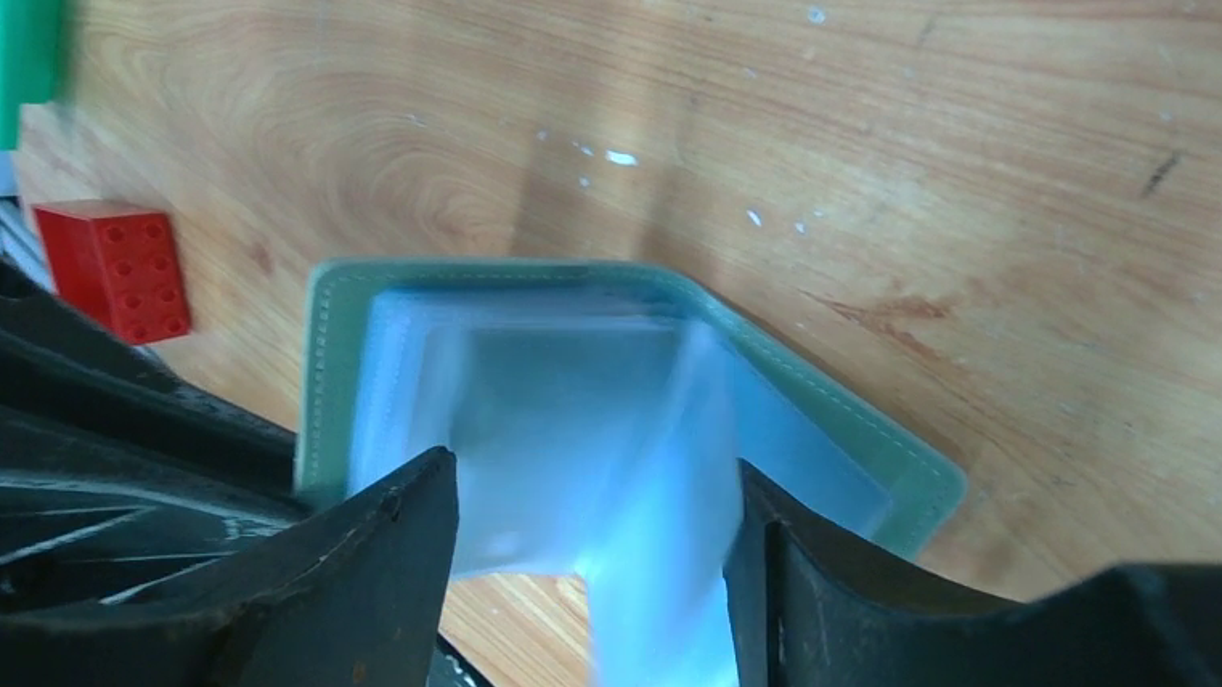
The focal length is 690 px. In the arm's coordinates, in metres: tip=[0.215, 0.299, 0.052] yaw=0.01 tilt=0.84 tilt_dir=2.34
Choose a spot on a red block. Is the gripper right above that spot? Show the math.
Red block: at (106, 239)
Going straight down, the gripper lands at: (622, 445)
Error right in the image ~ -0.299 m
Error up in the image ~ 0.031 m
Image right, in the arm's axes = (cos(yaw), sin(yaw)) = (cos(0.01), sin(0.01)) = (1.000, 0.010)
Image up, in the arm's axes = (-sin(yaw), cos(yaw)) = (-0.010, 1.000)
Move = error right * image right + error up * image up = -0.299 * (1.000, 0.010) + 0.031 * (-0.010, 1.000) = (-0.299, 0.028) m
Goal = tip + move = (0.215, 0.299) + (-0.299, 0.028) = (-0.084, 0.327) m
Distance to move = sqrt((-0.299)**2 + 0.028**2) = 0.300 m
Lined up (within 0.02 m)? 0.300 >= 0.02, so no
